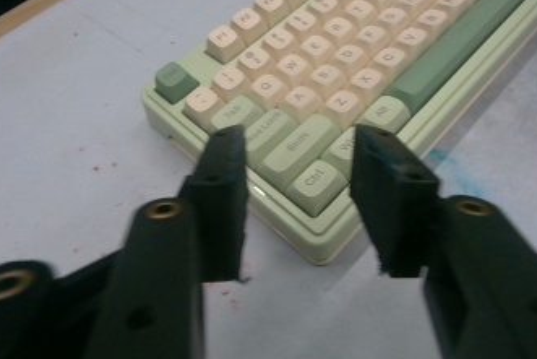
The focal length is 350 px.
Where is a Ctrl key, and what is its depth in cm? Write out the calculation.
Position in the image: (315, 189)
Opposite edges: (299, 204), (334, 169)
Apparent size = sqrt((334 - 299)^2 + (204 - 169)^2) = 49 px
Physical size: about 2.1 cm
Distance from the camera = focal length * physical size / apparent size = 350 * 2.1 / 49 = 15.0 cm
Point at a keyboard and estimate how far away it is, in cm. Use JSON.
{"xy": [339, 56], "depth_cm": 18.6}
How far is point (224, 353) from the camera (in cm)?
14.6
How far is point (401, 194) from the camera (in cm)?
8.0
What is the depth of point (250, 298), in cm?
15.7
